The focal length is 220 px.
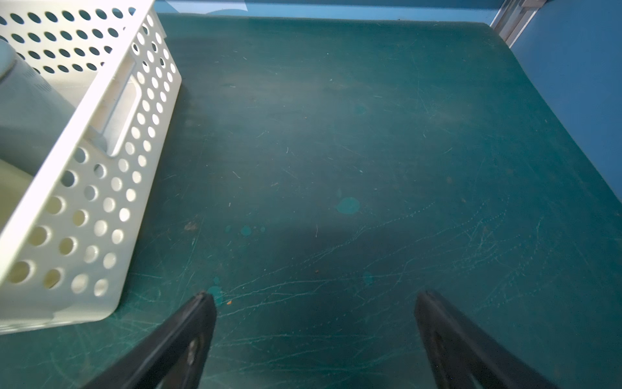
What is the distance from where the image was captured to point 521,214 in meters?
0.195

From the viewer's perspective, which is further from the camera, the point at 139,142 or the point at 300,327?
the point at 139,142

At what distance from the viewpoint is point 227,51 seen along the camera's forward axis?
0.995 feet

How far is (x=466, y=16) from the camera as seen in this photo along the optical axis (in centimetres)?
35.8

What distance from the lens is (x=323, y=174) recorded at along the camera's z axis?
0.207 m

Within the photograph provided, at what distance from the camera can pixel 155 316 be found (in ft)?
0.487

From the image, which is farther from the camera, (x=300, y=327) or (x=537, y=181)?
(x=537, y=181)

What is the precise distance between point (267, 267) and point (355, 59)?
0.908 ft

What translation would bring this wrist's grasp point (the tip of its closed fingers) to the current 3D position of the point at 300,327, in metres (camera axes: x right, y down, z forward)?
(-0.007, 0.039, 0.052)

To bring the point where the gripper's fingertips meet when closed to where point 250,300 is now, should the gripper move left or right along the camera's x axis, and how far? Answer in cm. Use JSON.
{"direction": "left", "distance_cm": 4.3}

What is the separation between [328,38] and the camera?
327 millimetres

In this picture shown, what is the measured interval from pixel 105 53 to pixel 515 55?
0.537 meters

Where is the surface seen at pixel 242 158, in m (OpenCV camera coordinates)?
(-0.066, -0.026, 0.213)

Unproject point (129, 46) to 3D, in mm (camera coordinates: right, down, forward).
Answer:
(-134, -96, 160)

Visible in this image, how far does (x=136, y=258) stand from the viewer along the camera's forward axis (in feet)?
0.542

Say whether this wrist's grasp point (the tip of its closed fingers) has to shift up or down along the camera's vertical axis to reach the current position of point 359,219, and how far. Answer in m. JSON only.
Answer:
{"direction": "up", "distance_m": 0.024}

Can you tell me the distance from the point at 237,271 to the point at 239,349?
0.046m

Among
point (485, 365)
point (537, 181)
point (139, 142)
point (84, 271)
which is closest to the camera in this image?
point (485, 365)

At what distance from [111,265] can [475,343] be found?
19.6 centimetres

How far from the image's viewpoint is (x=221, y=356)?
0.457ft

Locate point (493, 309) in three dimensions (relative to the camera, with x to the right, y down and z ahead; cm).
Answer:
(13.2, 8.3, 15.7)

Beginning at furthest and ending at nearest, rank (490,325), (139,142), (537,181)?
(537,181)
(139,142)
(490,325)

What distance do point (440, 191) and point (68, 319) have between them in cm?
27.8

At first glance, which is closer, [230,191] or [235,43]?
[230,191]

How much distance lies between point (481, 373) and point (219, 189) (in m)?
0.194

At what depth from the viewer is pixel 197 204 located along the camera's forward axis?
0.188 m

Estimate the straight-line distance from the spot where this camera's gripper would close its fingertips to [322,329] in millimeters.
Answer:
66
